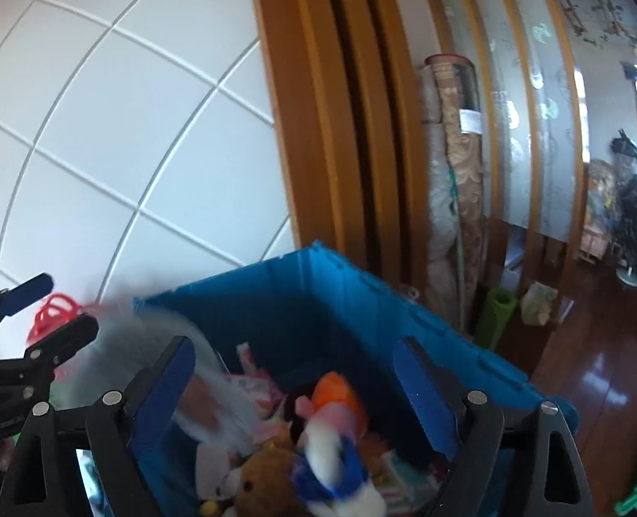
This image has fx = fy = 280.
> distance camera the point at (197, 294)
The point at (197, 294) sits about 0.512 m away.
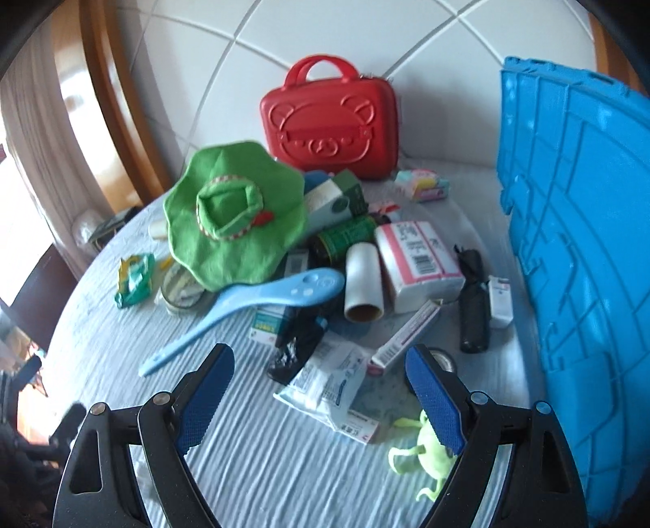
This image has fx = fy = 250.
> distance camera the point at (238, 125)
The point at (238, 125) sits about 0.649 m away.
